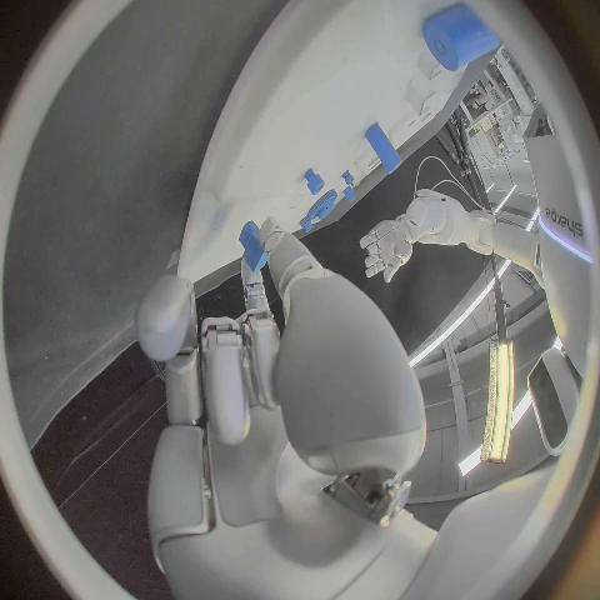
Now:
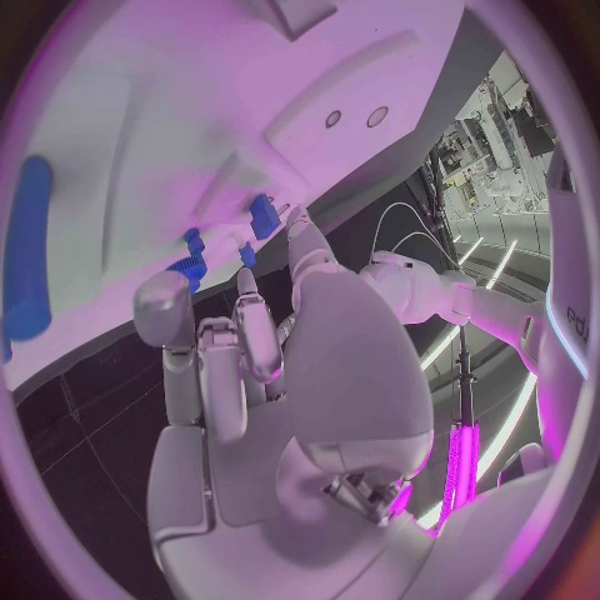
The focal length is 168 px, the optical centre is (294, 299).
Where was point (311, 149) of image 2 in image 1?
[399, 135]
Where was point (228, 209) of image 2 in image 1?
[365, 162]
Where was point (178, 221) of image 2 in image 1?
[349, 165]
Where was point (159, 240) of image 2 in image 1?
[338, 173]
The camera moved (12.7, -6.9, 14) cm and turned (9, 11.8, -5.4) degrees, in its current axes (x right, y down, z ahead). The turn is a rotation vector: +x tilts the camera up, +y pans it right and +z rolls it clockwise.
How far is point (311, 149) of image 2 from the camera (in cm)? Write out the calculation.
Same point in image 1: (399, 135)
Lens distortion: too large to triangulate
Depth by eye ~ 10.7 cm
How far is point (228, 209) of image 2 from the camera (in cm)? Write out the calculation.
Same point in image 1: (365, 162)
Lens distortion: too large to triangulate
Depth by eye ~ 11.7 cm
